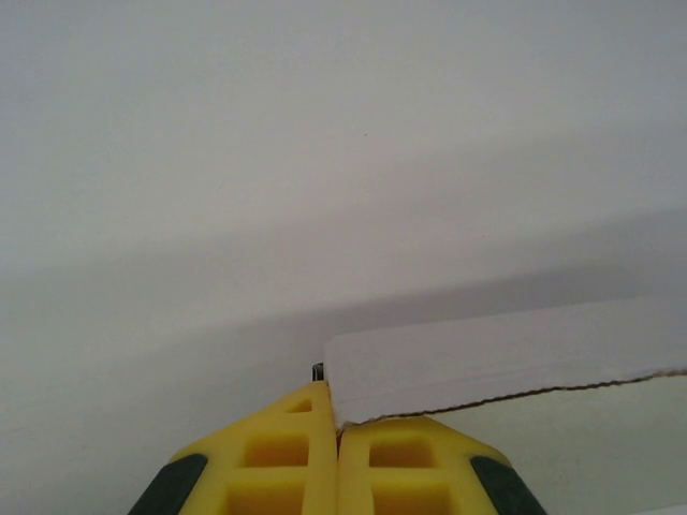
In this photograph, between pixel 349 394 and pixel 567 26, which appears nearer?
pixel 349 394

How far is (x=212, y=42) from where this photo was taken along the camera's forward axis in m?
0.32

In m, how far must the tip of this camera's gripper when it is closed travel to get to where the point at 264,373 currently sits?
0.11

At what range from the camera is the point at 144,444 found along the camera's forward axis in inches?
6.88

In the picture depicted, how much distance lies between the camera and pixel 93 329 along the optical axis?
198mm

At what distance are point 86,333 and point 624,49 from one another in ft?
1.55

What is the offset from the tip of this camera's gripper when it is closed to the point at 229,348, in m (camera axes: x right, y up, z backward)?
(-0.055, -0.008, -0.106)

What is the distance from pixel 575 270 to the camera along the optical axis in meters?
0.24

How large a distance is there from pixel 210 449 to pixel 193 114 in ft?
0.85

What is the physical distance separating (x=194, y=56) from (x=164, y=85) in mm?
39

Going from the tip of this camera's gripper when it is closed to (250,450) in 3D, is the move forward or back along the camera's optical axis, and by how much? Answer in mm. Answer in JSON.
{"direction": "back", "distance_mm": 24}

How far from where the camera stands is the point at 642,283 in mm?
241

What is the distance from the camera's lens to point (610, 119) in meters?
0.32

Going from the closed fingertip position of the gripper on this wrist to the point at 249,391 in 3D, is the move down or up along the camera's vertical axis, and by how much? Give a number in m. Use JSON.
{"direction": "down", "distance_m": 0.026}

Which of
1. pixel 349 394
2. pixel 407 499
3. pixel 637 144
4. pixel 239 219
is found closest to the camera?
pixel 407 499

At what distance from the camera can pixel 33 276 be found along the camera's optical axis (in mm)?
209

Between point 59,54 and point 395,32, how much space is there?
25.9 cm

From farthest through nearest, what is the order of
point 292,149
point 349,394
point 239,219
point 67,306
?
point 292,149 → point 239,219 → point 67,306 → point 349,394

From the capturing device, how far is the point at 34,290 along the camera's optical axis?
205mm

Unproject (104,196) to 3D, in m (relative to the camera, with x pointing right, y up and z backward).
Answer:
(-0.134, 0.035, -0.238)

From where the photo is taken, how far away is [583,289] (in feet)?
0.77

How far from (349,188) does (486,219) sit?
86mm

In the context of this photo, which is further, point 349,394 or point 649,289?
point 649,289

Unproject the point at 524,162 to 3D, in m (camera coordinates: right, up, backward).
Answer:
(0.126, 0.065, -0.285)

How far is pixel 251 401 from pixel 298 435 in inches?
4.95

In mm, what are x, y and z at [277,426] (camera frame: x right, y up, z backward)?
(-11, -29, -73)

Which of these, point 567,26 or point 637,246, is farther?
point 567,26
